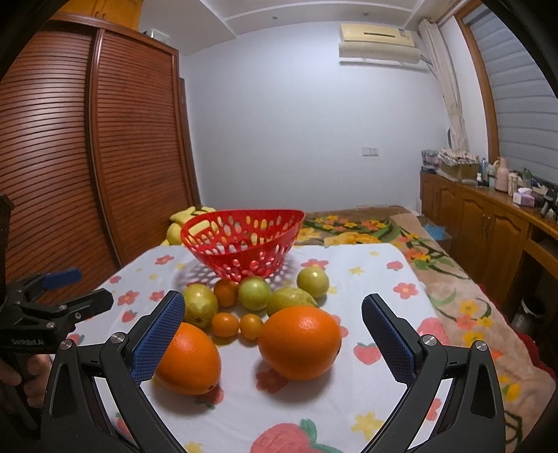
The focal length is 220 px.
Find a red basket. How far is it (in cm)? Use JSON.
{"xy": [239, 241], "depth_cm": 50.0}
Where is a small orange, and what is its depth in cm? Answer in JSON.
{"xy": [188, 368], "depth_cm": 15.2}
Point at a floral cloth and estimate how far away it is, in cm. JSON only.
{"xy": [448, 277], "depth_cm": 63.3}
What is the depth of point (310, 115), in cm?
190.6
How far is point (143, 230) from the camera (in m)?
0.968
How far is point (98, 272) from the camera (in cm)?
70.4
